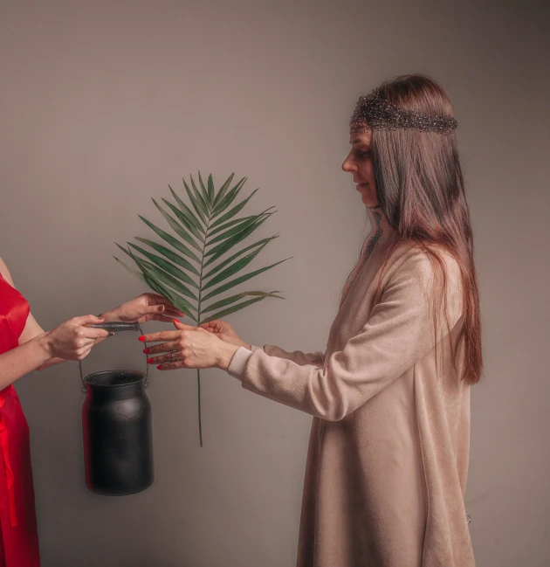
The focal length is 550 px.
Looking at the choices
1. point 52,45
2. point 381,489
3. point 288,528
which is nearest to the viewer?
point 381,489

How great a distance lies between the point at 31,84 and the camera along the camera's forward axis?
2.05 metres

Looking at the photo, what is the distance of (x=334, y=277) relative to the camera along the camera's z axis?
2.32 meters

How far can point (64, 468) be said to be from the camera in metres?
2.25

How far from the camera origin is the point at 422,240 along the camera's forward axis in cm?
133

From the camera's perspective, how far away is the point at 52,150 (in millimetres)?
2088

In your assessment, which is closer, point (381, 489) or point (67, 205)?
point (381, 489)

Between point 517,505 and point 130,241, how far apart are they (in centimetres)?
208

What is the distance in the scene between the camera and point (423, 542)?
1359 millimetres

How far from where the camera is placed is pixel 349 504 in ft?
4.74

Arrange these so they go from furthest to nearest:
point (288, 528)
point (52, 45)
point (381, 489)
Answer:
point (288, 528) → point (52, 45) → point (381, 489)

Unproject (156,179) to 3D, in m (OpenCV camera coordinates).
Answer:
(-0.46, -0.41, 2.15)

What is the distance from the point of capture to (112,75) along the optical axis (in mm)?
2086

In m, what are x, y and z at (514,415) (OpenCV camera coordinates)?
(1.09, 0.60, 2.49)

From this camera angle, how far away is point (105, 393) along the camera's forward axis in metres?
1.77

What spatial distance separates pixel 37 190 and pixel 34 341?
0.82 meters

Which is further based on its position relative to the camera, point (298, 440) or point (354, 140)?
point (298, 440)

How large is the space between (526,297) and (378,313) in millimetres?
1421

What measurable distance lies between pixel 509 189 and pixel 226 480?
1.74 metres

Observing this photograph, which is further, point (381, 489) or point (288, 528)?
point (288, 528)

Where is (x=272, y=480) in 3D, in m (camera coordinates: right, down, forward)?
(-0.01, 0.85, 2.38)

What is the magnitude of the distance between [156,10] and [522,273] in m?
1.86

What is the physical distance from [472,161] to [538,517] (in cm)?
165
